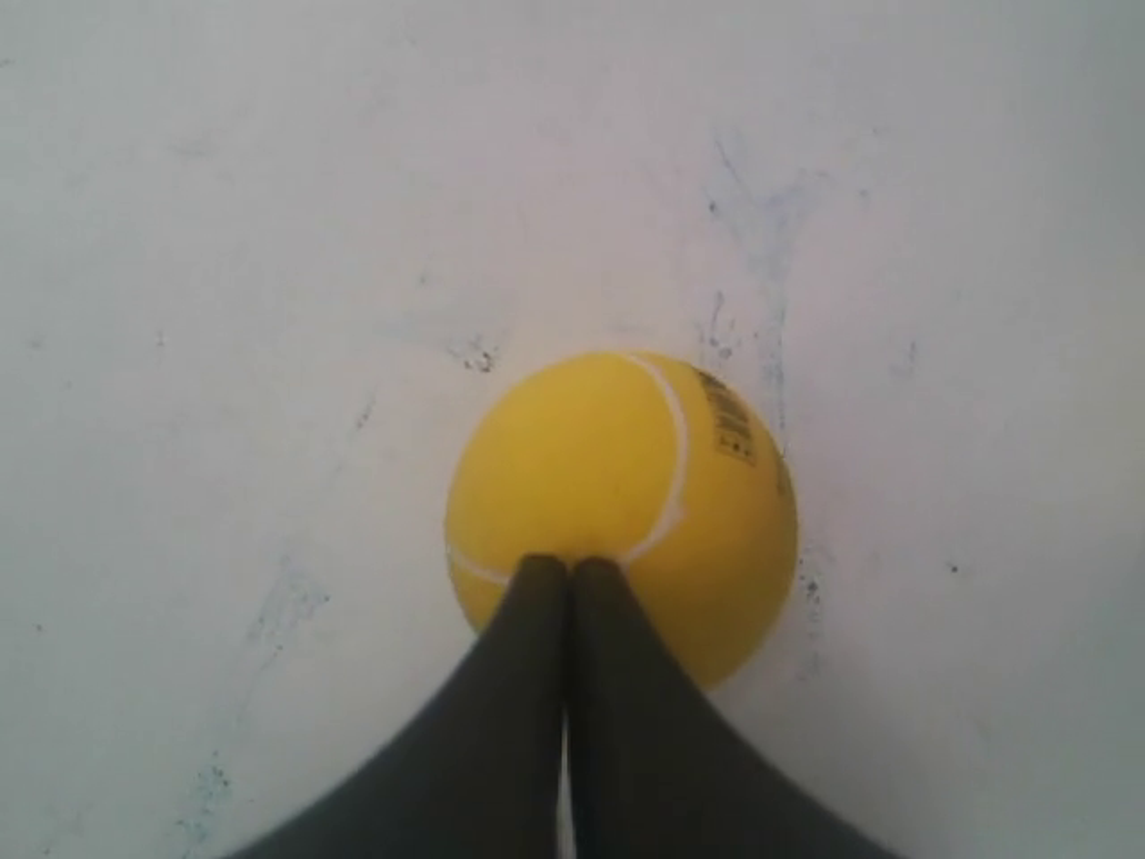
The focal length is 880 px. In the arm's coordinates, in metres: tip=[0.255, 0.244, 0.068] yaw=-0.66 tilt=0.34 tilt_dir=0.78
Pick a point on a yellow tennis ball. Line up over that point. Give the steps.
Yellow tennis ball: at (618, 484)
Spot straight below the gripper: (548, 546)
Offset right in the image ~ 0.009 m
Offset up in the image ~ 0.018 m
Image right, in the arm's axes = (cos(yaw), sin(yaw)) = (cos(-0.66), sin(-0.66)) = (0.790, -0.613)
Image up, in the arm's axes = (-sin(yaw), cos(yaw)) = (0.613, 0.790)
Move = offset right * image right + offset up * image up = 0.009 * (0.790, -0.613) + 0.018 * (0.613, 0.790) = (0.018, 0.009) m
New position = tip + move = (0.255, 0.244) + (0.018, 0.009) = (0.273, 0.253) m
Length of the move = sqrt(0.018**2 + 0.009**2) = 0.02012 m
Lined up before moving (within 0.02 m)? 0.02012 >= 0.02, so no
